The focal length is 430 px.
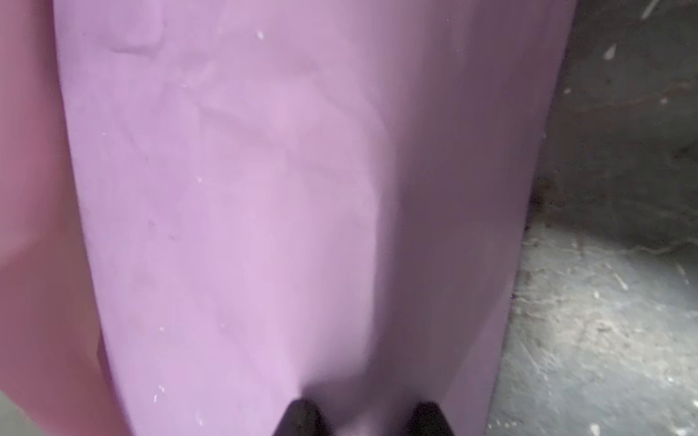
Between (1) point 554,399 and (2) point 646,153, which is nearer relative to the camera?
(2) point 646,153

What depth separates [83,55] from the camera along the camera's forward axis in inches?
4.92

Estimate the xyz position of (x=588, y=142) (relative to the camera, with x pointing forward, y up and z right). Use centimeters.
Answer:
(10.9, 1.9, 6.3)

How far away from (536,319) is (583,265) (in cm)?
2.3

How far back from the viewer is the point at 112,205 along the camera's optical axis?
5.47 inches

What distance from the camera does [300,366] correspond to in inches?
3.68

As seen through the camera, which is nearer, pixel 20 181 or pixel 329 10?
pixel 329 10

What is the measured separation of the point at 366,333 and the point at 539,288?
7.3 cm

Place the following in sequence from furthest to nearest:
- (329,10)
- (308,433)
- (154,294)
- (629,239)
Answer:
(154,294), (629,239), (308,433), (329,10)

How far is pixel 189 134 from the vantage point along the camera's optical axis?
0.309ft

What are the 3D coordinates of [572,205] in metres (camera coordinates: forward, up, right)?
(0.117, 0.003, 0.062)

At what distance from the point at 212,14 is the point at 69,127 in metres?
0.10

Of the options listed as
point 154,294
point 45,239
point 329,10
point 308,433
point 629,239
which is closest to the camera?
point 329,10

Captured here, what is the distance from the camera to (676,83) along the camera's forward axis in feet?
0.31

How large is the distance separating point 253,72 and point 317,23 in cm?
1.7

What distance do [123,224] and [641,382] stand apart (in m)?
0.16

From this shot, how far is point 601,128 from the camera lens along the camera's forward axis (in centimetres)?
10.6

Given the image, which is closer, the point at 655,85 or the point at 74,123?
the point at 655,85

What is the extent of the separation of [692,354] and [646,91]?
63 millimetres

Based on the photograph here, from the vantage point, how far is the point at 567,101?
0.11m

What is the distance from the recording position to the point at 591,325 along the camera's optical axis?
123mm

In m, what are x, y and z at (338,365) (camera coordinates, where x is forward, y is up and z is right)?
(0.087, -0.026, -0.002)

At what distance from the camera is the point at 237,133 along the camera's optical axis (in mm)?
82
